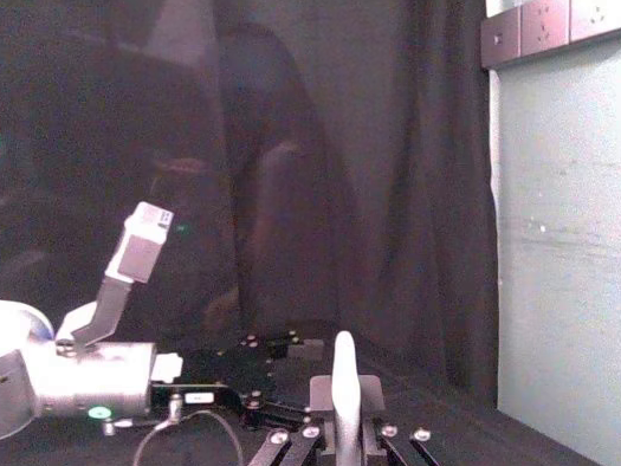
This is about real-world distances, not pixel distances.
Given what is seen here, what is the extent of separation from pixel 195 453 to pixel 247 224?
44.6 cm

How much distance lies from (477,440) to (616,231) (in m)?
0.425

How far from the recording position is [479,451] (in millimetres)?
477

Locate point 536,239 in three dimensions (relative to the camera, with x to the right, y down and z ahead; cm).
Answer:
(40.7, 1.1, 83.5)

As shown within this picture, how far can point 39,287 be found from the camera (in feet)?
2.488

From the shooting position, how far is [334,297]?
36.44 inches

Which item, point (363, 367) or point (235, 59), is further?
point (235, 59)

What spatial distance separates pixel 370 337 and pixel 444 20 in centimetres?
62.5

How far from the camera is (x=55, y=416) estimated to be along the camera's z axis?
0.362m

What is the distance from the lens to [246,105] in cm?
81.5

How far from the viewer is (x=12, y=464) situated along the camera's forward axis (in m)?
0.474

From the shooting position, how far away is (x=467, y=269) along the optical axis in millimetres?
894

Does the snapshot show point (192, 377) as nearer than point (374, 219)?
Yes

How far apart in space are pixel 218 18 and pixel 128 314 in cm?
53.0

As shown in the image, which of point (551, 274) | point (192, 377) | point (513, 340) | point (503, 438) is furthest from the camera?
point (513, 340)

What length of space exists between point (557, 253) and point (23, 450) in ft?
2.667

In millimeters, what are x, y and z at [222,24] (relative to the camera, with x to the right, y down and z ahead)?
(-149, -355, 777)

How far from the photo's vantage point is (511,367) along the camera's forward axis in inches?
35.80

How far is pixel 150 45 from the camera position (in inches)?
29.48

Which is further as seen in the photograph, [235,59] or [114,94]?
[235,59]

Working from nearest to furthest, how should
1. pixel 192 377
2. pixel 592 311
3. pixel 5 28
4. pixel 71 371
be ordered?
pixel 71 371
pixel 192 377
pixel 5 28
pixel 592 311

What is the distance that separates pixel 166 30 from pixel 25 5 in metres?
0.205

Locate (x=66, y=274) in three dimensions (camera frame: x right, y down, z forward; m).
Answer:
(-0.401, 0.069, 0.768)
